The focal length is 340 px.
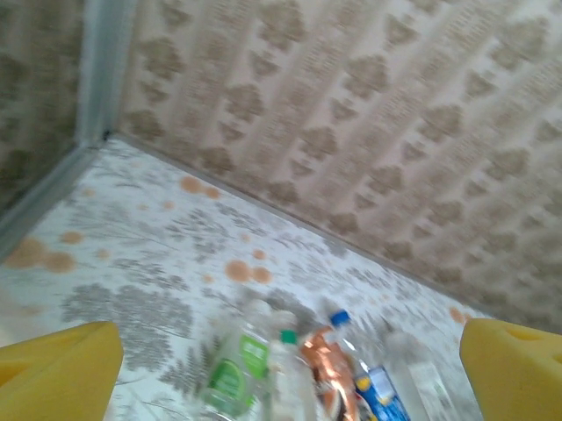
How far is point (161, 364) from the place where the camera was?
1.346 feet

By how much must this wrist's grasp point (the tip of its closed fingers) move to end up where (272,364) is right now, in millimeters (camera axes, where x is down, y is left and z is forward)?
(161, 16, 341)

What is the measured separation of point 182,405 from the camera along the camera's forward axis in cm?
39.4

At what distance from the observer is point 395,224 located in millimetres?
686

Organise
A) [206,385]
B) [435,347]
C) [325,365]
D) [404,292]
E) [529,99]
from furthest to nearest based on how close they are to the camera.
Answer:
1. [404,292]
2. [435,347]
3. [529,99]
4. [325,365]
5. [206,385]

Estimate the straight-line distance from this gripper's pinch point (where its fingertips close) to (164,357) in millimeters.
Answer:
384

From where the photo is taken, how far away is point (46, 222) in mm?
450

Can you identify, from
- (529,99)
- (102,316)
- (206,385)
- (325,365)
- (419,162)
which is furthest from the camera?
(419,162)

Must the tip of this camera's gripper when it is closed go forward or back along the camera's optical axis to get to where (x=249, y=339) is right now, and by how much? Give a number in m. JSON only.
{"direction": "forward", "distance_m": 0.328}

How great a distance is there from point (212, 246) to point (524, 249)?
0.615 m

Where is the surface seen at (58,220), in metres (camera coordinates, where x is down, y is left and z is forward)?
(0.013, 0.306, 0.459)

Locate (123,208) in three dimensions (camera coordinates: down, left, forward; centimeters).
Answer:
(-0.4, 24.4, 51.7)

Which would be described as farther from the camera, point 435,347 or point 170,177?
point 435,347

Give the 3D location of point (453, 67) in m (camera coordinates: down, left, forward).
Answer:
(-0.201, -0.236, 0.472)

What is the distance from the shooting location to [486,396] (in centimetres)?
8.4

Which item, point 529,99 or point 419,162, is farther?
point 419,162

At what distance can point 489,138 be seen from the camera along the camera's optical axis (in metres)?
0.535

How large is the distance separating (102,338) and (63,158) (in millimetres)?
568

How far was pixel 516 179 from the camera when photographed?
57.6 cm

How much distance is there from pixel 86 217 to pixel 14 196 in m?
0.110

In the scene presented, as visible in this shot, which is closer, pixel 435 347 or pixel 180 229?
pixel 180 229

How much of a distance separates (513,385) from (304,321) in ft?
1.604

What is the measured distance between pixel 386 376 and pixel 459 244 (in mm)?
348

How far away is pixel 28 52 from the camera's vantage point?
381 millimetres

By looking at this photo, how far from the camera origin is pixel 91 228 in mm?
474

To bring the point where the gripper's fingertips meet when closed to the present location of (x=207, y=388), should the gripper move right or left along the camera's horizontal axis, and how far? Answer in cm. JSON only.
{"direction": "left", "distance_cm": 8.6}

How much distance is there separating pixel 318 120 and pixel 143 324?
0.395 m
